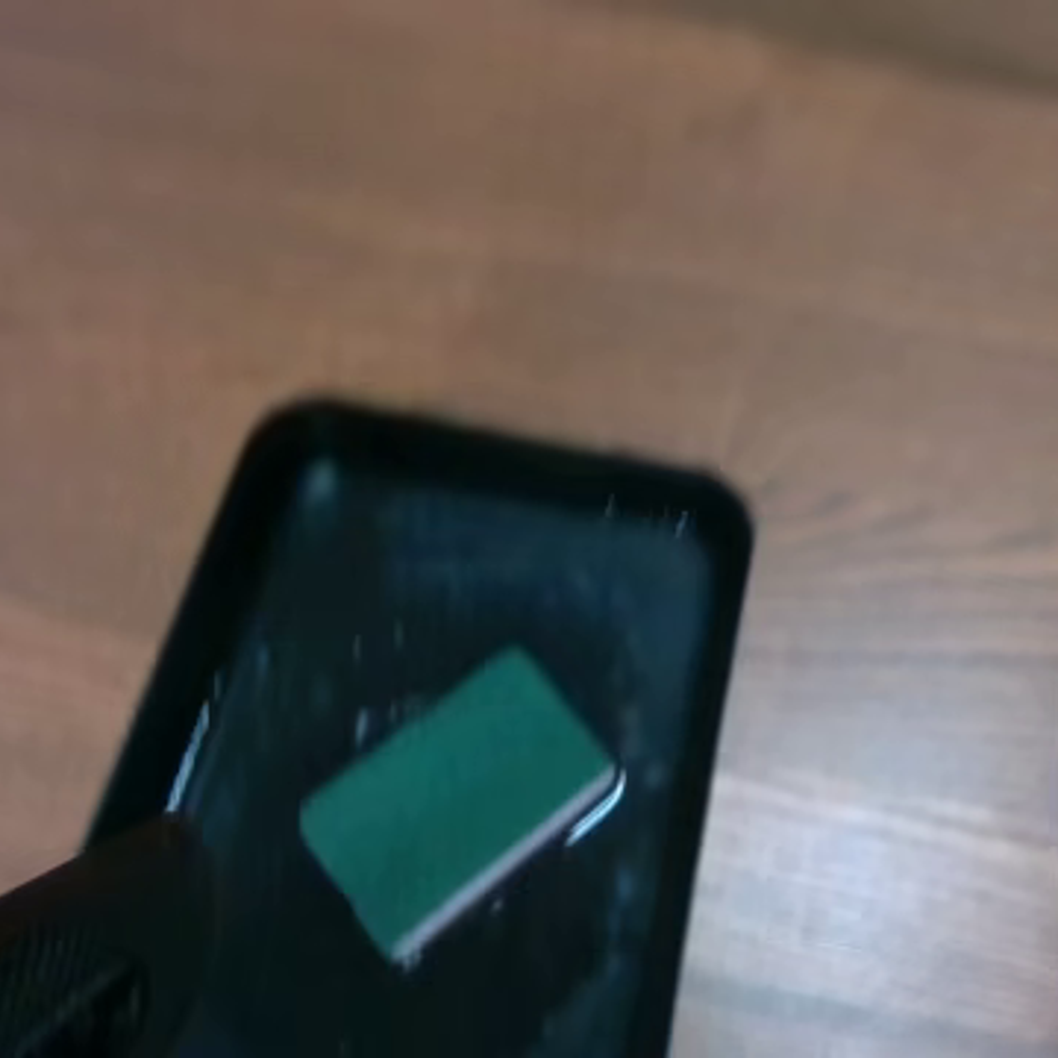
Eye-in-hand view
Operator: Which is further off, the black tray or the sponge?
Robot: My answer is the black tray.
Operator: Could you tell me how long the sponge is in the real world?
Robot: About 8.8 cm, I think.
Operator: Quick one: is the sponge under 10 cm wide?
Robot: Yes.
Operator: How distant is the black tray at (421, 545) from the sponge at (427, 821)?
Robot: I'd say 11.0 cm.
